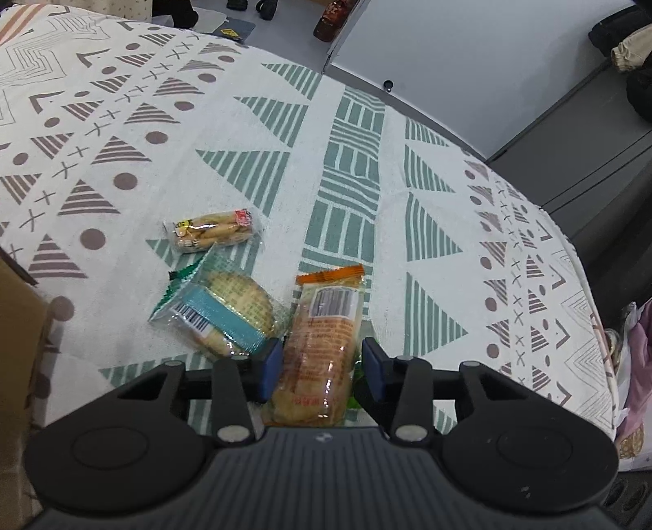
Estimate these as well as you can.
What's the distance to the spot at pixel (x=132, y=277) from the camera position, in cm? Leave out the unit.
15.1
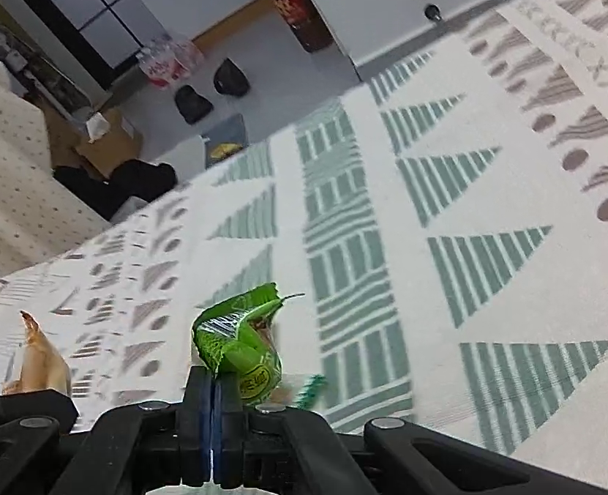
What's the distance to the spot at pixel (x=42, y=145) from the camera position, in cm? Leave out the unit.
95.1
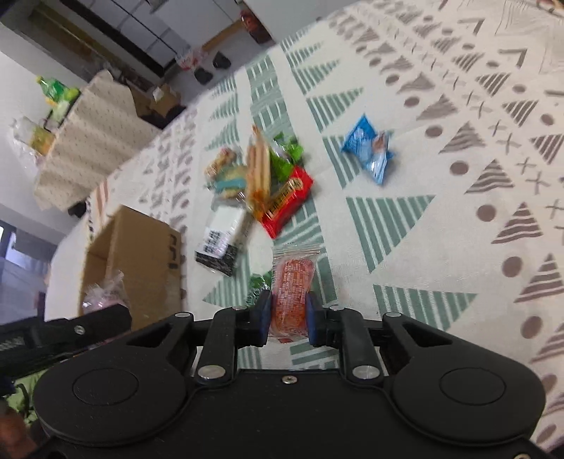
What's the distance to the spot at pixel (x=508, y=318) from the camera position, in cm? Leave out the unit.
12.5
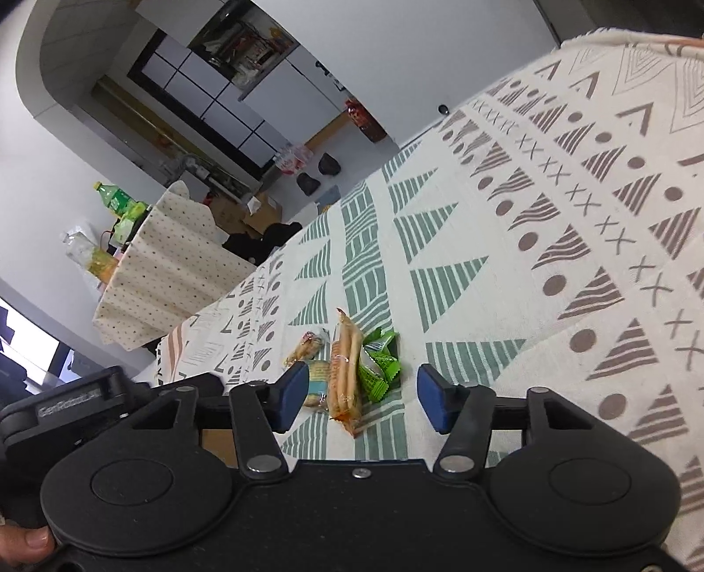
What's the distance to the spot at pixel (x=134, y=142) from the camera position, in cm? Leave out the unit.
244.5
